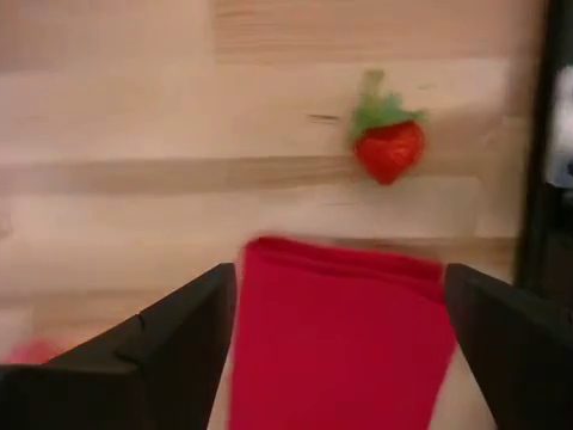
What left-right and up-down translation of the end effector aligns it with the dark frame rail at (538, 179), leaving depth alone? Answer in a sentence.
Before approaching the dark frame rail at (538, 179), the arm must first move 3.6 inches to the right and 0.3 inches up.
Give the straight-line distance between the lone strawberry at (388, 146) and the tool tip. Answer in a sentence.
The lone strawberry at (388, 146) lies roughly 3.0 inches from the fingertips.
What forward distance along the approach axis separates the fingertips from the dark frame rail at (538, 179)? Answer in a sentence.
The gripper's remaining advance to be level with the dark frame rail at (538, 179) is 3.0 inches.
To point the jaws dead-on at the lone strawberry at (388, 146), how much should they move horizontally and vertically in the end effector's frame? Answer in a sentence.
To center the lone strawberry at (388, 146) on the tool axis, the gripper moves 0.8 inches to the right and 1.0 inches up.
